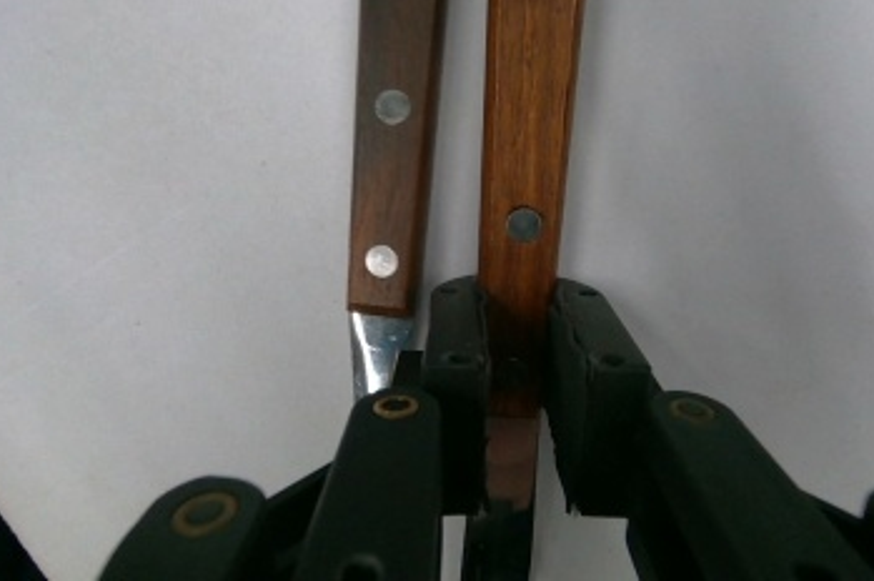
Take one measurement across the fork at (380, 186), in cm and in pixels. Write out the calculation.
Real size ≈ 1.3 cm
Opposite edges: (353, 185), (426, 190)
Size in pixels = √((426 − 353)² + (190 − 185)²) = 73 px
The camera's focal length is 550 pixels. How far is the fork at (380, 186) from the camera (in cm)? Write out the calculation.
Depth = focal length × real size / size in pixels = 550 × 1.3 / 73 = 9.8 cm
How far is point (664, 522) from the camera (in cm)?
6.4
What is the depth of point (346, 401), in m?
0.112
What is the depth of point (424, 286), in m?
0.098
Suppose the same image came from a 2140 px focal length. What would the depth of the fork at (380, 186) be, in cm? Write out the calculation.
Depth = focal length × real size / size in pixels = 2140 × 1.3 / 73 = 38.1 cm
